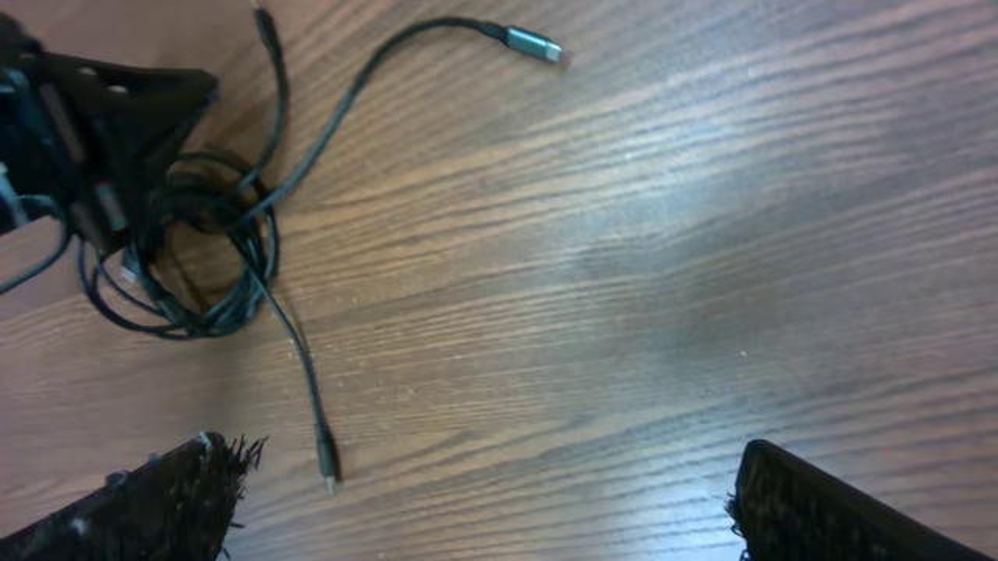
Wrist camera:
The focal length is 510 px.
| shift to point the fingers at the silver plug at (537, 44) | 20 millimetres to the right, then 73 millimetres up. |
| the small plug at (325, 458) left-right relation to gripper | Left. |
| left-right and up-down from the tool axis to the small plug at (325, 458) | 121 millimetres to the left, then 192 millimetres down. |
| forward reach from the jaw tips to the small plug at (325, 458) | 197 millimetres. |
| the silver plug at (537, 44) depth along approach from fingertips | 216 millimetres. |
